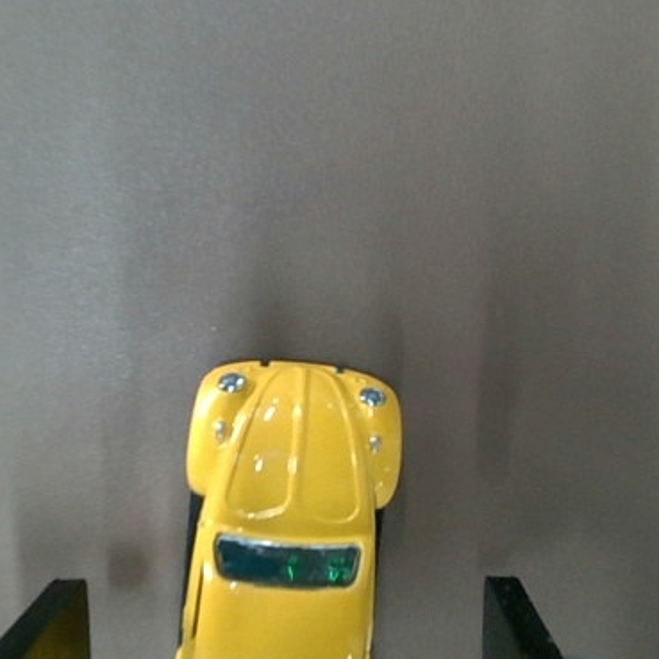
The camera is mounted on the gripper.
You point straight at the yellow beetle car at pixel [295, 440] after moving 0.3 centimeters to the right and 4.1 centimeters up.
